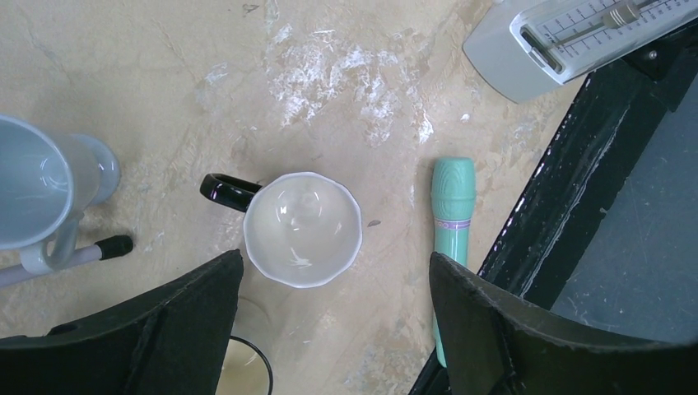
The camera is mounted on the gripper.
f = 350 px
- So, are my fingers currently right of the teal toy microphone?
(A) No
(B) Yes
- A
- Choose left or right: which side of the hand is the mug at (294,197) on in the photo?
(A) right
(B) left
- B
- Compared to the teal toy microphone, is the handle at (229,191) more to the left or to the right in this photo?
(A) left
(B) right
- A
